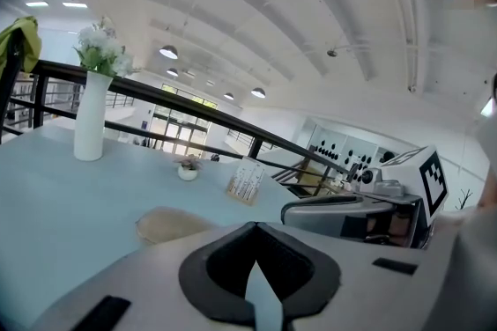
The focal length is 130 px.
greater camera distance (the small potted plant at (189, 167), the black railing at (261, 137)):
black railing
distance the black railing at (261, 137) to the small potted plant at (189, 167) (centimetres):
60.1
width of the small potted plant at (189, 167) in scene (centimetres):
7.4
